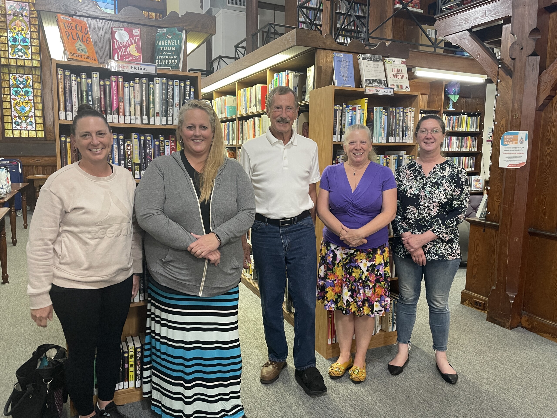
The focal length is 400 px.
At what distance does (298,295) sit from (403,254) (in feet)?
2.34

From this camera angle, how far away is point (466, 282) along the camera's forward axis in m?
3.98

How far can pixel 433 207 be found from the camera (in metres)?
2.39

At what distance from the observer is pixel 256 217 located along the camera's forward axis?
2344 millimetres

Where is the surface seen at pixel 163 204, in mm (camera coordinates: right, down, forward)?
(-517, -20, 1788)

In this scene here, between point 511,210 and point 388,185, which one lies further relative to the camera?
point 511,210

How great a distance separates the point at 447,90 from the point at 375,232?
5727 mm

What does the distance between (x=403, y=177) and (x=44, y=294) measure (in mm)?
2043

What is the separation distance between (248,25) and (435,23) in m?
4.36

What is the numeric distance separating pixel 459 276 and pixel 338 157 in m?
2.63

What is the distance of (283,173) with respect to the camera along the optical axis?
2295 mm

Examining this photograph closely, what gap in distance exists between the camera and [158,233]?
5.65ft

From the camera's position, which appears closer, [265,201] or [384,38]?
[265,201]

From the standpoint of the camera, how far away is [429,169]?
2.44 m

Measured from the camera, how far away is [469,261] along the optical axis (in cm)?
393

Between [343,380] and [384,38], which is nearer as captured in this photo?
[343,380]

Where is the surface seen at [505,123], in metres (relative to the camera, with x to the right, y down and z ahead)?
(1.92, -0.72, 3.36)

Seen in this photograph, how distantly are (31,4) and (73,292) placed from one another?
10.0m

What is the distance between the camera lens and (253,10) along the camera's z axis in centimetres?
730

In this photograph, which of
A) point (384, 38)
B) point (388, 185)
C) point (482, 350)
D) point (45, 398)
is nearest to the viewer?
point (45, 398)

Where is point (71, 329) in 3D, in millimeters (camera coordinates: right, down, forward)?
(-912, 532, 1750)

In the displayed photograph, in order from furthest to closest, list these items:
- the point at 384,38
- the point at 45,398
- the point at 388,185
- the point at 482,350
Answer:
the point at 384,38 → the point at 482,350 → the point at 388,185 → the point at 45,398

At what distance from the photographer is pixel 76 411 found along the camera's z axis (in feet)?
6.90
